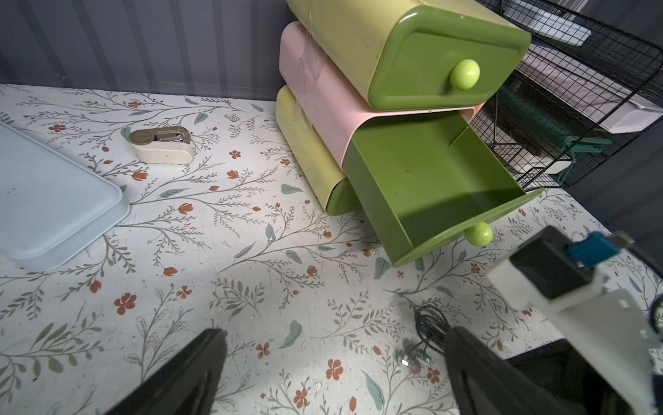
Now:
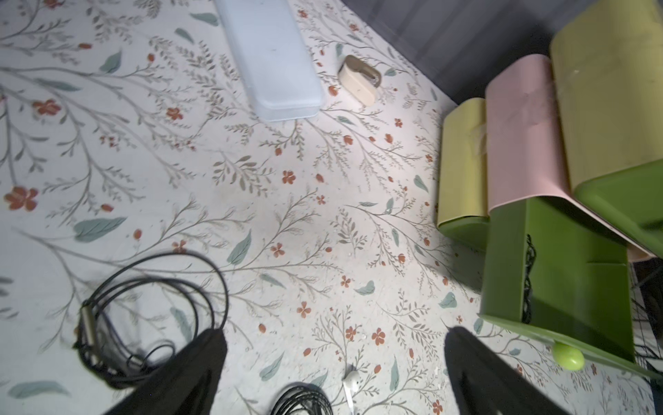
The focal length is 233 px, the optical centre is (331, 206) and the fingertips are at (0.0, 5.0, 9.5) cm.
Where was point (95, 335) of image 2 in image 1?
out of view
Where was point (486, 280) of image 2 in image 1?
[377, 232]
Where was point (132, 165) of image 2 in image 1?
out of view
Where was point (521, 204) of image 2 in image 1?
[352, 147]
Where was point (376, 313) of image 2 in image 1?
[317, 347]
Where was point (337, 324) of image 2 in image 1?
[279, 404]
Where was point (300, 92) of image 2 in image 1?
[76, 209]
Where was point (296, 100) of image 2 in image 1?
[75, 222]
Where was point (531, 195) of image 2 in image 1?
[352, 134]
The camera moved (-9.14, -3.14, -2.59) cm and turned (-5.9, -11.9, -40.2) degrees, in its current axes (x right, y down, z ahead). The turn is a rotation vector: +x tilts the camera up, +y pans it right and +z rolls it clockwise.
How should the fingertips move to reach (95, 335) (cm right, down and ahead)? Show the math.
Same point in image 1: out of view, so can't triangulate
Estimated depth ≈ 16.2 cm
Right of the camera ≈ -16.5 cm
Down from the camera ≈ 8.4 cm
From the fingertips = (right, down, depth) - fingertips = (-16.5, 8.4, 16.2) - (0.0, 5.0, 9.5) = (-16.5, 3.4, 6.7) cm
Would the fingertips close on that exact spot? no
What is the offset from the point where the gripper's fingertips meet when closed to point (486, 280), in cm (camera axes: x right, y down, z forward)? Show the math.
Same point in image 1: (377, 232)
Lens distortion: small
Without the rotation = (377, 232) rotated by (5.9, 11.9, 40.2) degrees = (404, 252)
Disparity in x = 404 - 486 = -82 px
Pixels from centre = 404 - 331 = 73 px
Depth = (focal length * move right - pixels from centre * move ahead) / disparity = (233 * (-9.14) - 73 * (-2.59)) / (-82) = (-2129.62 - (-189.07)) / (-82) = -1940.55 / (-82) = 23.7 cm
Right of the camera ≈ 15.8 cm
Down from the camera ≈ 7.1 cm
From the fingertips = (right, down, depth) - fingertips = (15.8, 7.1, 23.7) - (0.0, 5.0, 9.5) = (15.8, 2.1, 14.2) cm
Would the fingertips close on that exact spot? no
